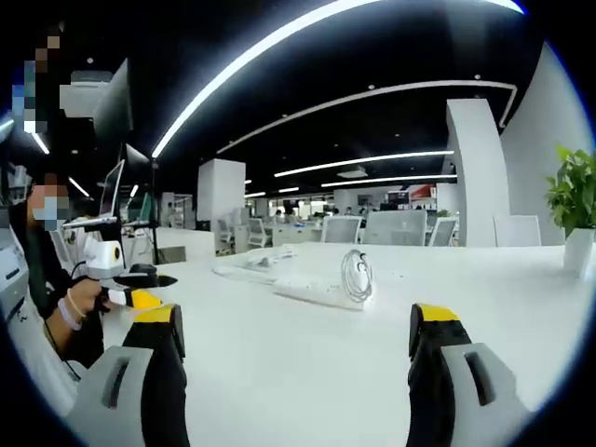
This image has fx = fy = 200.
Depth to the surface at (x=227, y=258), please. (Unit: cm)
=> 80
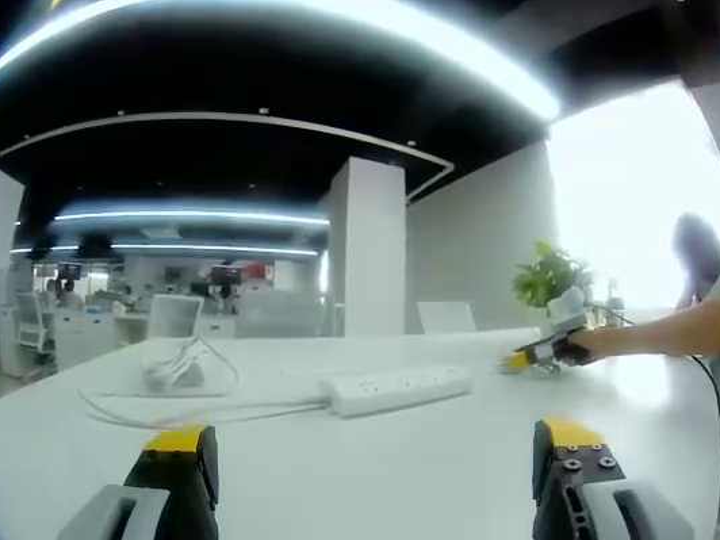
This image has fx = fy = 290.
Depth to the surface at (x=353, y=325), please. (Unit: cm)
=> 294
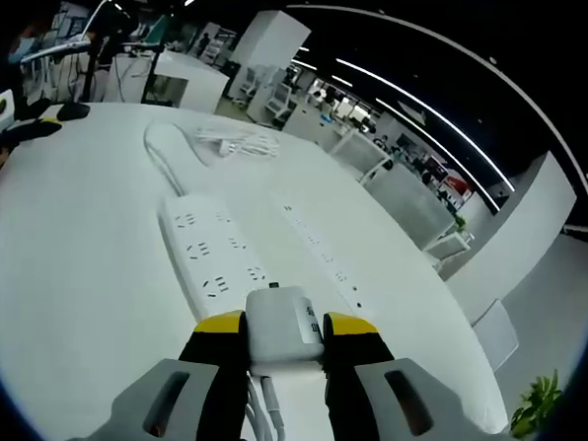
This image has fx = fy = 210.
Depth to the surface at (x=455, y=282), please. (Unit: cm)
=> 181
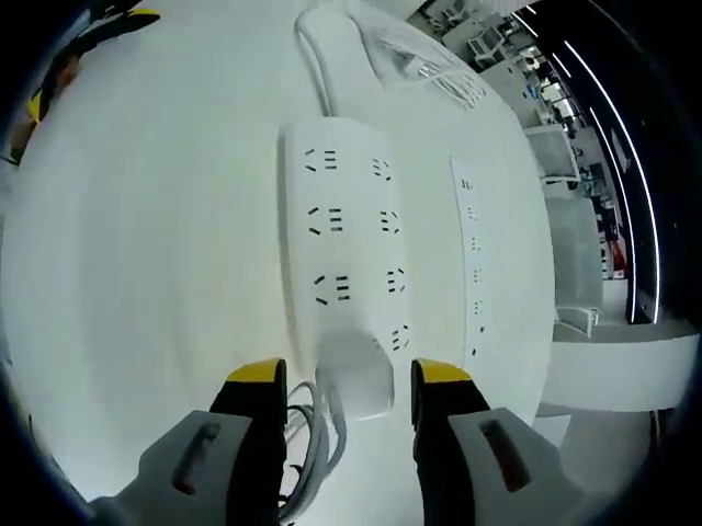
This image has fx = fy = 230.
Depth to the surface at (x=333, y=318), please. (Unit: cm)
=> 15
